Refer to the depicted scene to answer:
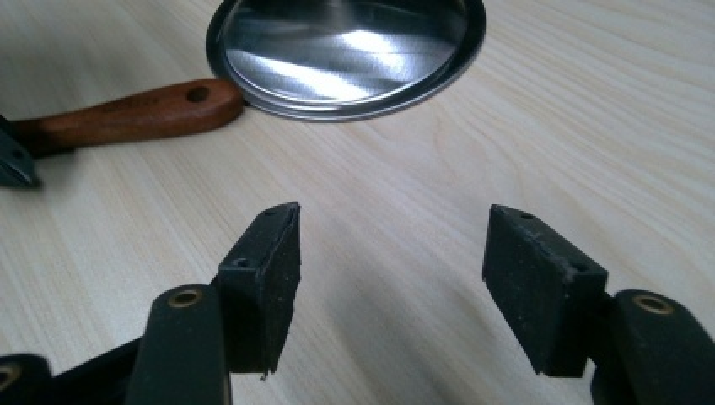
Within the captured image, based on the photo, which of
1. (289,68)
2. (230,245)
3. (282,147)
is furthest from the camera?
(289,68)

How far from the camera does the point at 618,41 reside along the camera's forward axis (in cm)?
17.4

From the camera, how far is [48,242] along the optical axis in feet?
0.471

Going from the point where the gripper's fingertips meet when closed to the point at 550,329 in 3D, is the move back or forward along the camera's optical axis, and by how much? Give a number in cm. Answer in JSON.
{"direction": "back", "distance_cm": 4.4}

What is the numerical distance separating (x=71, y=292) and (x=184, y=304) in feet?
0.339

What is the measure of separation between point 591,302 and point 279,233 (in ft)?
0.202

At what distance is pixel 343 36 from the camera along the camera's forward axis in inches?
7.26

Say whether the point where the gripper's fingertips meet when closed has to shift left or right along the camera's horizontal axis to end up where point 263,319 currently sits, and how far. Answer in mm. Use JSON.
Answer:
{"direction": "left", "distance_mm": 26}

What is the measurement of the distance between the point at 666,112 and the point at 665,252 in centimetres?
6.6

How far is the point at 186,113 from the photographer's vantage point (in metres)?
0.158

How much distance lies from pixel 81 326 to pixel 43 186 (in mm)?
73

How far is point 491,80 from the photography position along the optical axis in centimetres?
16.8

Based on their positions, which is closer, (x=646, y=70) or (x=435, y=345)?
(x=435, y=345)

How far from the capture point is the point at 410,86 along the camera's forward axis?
167mm

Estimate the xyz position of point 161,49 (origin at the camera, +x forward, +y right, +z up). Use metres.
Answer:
(0.200, -0.108, 0.084)

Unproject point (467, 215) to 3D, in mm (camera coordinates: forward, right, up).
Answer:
(135, 41, -5)

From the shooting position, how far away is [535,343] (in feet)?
0.242

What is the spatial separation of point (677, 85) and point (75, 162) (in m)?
0.267

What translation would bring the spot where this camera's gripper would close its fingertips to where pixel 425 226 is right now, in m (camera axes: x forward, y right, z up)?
(0.021, 0.016, -0.002)

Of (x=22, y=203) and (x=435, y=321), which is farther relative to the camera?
(x=22, y=203)

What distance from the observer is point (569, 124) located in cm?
15.2

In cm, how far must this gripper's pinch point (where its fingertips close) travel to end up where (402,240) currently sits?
2.2

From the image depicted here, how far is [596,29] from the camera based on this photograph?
179mm

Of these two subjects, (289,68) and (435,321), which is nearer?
(435,321)

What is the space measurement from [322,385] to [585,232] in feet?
0.336

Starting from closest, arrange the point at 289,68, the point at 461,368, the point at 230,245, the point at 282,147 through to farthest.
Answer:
the point at 461,368 → the point at 230,245 → the point at 282,147 → the point at 289,68

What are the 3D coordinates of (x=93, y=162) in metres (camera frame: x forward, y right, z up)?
(0.163, -0.118, 0.018)
